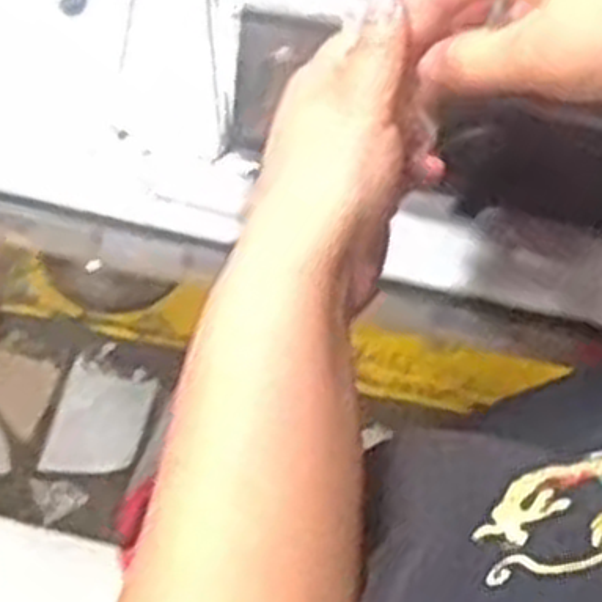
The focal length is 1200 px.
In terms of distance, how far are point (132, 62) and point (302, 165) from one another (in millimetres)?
274

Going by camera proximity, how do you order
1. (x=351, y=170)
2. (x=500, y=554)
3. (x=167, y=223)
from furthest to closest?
(x=167, y=223) > (x=351, y=170) > (x=500, y=554)

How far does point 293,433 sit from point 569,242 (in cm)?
29.9

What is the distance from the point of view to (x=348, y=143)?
43.5cm

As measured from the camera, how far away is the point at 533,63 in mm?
418

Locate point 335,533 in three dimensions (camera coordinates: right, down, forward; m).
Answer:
(0.011, 0.074, 0.397)

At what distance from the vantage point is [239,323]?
1.330 ft

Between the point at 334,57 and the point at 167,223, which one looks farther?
the point at 167,223

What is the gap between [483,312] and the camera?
653 millimetres

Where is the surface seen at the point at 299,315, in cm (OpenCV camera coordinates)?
(-0.1, 0.5, 41.4)

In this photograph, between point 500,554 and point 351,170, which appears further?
point 351,170

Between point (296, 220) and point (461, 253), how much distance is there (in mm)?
246

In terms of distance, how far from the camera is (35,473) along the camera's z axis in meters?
1.408

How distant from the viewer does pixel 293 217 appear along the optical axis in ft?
1.383

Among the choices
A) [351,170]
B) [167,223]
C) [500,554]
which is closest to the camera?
[500,554]

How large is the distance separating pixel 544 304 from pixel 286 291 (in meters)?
0.274

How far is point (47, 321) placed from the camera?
1435 mm

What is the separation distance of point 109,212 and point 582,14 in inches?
12.73

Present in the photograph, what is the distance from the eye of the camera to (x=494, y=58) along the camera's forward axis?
0.422 m

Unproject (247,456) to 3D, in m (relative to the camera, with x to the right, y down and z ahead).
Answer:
(-0.017, 0.049, 0.390)

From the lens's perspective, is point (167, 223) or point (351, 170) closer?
point (351, 170)

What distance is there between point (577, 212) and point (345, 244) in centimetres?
22.1

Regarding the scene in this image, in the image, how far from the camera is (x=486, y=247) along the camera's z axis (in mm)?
650
